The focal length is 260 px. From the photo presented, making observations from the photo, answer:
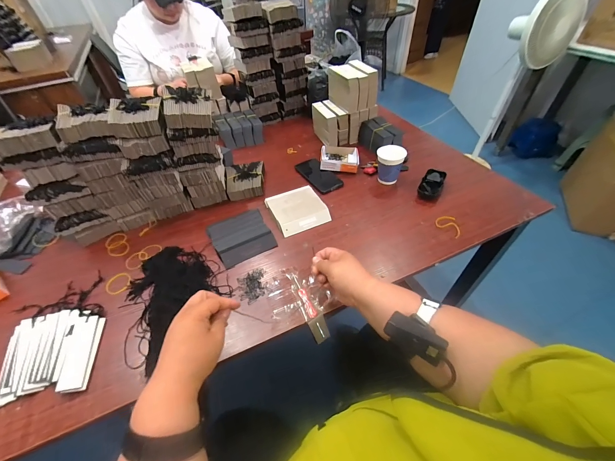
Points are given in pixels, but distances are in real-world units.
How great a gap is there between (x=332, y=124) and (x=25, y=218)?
902 millimetres

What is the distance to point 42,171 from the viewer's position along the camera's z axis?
0.561m

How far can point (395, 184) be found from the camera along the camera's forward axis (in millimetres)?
755

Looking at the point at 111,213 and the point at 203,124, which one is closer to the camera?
the point at 203,124

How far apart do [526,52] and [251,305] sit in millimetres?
1687

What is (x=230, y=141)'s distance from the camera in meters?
0.942

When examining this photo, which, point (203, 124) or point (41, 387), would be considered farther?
point (203, 124)

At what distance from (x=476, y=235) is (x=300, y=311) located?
1.393 ft

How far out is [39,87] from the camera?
151.2cm

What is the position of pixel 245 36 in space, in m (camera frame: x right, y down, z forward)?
(-0.195, -0.608, 0.828)

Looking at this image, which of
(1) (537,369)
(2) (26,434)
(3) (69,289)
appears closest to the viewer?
(1) (537,369)

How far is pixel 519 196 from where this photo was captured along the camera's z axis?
0.682 metres

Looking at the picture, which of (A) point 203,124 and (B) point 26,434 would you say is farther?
(A) point 203,124

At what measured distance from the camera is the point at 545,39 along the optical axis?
1.158 meters

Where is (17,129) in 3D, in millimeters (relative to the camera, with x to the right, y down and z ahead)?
(-566, -198, 518)

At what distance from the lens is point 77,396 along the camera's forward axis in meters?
0.425

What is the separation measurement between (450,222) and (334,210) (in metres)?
0.276

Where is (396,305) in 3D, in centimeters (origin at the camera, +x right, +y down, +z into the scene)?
(12.8, 10.7, 37.9)

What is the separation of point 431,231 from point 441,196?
133 mm

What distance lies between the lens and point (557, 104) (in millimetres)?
1837

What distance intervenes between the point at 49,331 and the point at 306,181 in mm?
646

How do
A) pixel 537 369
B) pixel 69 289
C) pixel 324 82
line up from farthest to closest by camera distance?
pixel 324 82, pixel 69 289, pixel 537 369

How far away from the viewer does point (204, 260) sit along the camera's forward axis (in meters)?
0.606
